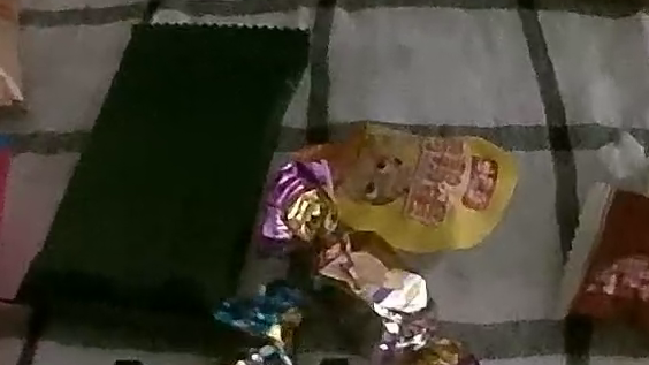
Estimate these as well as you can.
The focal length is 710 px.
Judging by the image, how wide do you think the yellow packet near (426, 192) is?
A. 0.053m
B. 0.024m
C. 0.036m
C. 0.036m
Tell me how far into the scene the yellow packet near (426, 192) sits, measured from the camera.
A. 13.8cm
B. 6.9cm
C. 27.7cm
A. 13.8cm
